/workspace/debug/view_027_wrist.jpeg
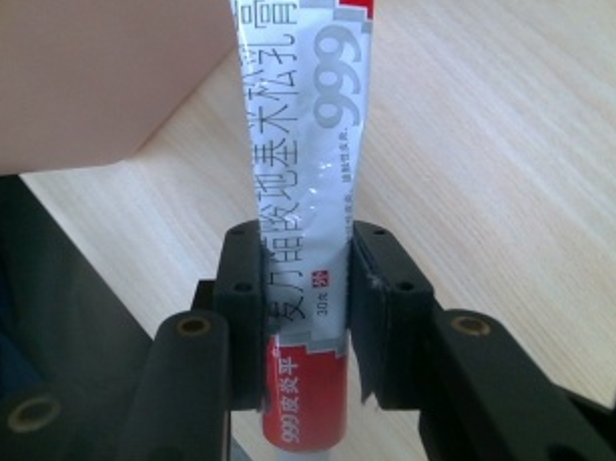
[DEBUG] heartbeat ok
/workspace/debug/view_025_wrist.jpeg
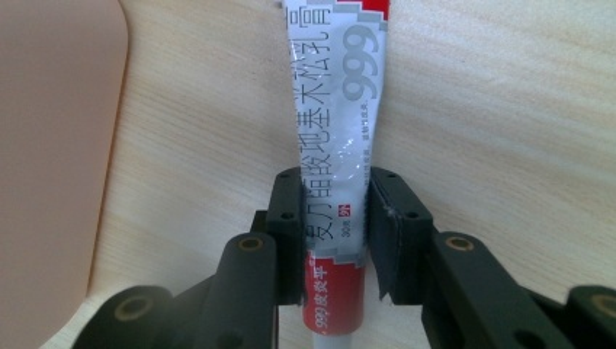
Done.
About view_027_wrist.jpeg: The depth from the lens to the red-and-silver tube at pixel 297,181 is 84 millimeters.
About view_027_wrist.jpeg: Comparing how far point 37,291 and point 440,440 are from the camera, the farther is point 37,291.
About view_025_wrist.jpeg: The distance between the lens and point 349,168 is 83 millimeters.
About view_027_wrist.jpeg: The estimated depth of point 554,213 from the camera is 186 millimeters.
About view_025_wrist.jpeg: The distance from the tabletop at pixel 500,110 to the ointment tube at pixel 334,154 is 55 millimeters.
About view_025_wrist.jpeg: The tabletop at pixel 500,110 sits 95 millimeters from the camera.
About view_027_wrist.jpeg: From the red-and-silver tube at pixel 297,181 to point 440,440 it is 50 millimeters.
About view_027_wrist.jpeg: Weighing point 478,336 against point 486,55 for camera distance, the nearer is point 478,336.
